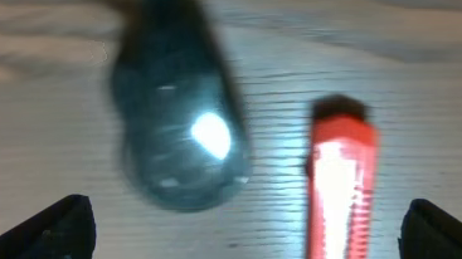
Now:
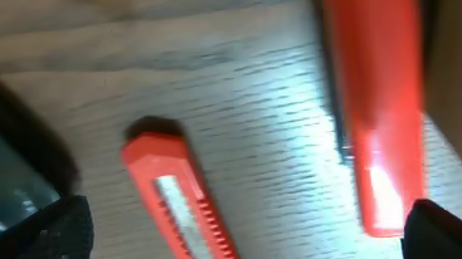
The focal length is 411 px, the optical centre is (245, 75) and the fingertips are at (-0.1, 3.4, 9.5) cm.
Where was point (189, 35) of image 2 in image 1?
[421, 29]
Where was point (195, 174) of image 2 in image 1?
[373, 164]
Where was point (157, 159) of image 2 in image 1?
[349, 142]
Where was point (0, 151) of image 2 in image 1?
[212, 103]
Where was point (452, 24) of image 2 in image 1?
out of view
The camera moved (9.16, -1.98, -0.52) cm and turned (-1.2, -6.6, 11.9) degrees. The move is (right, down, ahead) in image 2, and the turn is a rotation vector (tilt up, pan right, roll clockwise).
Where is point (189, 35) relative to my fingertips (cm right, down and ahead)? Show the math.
Same point in image 1: (421, 29)
Lens distortion: small
Corrected for the turn = (421, 29) rotated by (1.2, 6.6, -11.9) degrees = (465, -25)
Shift in x = 465 - 189 = 276 px
Pixels from centre = 465 - 245 = 220 px
Depth = (focal length * move right - pixels from centre * move ahead) / shift = (411 * 9.16 - 220 * (-0.52)) / 276 = (3764.76 - (-114.4)) / 276 = 3879.16 / 276 = 14.1 cm
Right of the camera = (x - centre x) * depth / focal length = (189 - 245) * 14.1 / 411 = -1.9 cm
Down from the camera = (y - centre y) * depth / focal length = (35 - 75) * 14.1 / 411 = -1.4 cm
From the fingertips = (right, down, depth) - fingertips = (-1.9, -1.4, 14.1) - (-0.1, 3.4, 9.5) = (-1.8, -4.8, 4.6) cm
Between the fingers? no
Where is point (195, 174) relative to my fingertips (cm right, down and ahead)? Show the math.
Same point in image 1: (373, 164)
Lens distortion: small
Corrected for the turn = (373, 164) rotated by (1.2, 6.6, -11.9) degrees = (442, 125)
Shift in x = 442 - 195 = 247 px
Pixels from centre = 442 - 245 = 197 px
Depth = (focal length * move right - pixels from centre * move ahead) / shift = (411 * 9.16 - 197 * (-0.52)) / 247 = (3764.76 - (-102.44)) / 247 = 3867.2 / 247 = 15.7 cm
Right of the camera = (x - centre x) * depth / focal length = (195 - 245) * 15.7 / 411 = -1.9 cm
Down from the camera = (y - centre y) * depth / focal length = (174 - 75) * 15.7 / 411 = 3.8 cm
From the fingertips = (right, down, depth) - fingertips = (-1.9, 3.8, 15.7) - (-0.1, 3.4, 9.5) = (-1.8, 0.4, 6.2) cm
Between the fingers? no
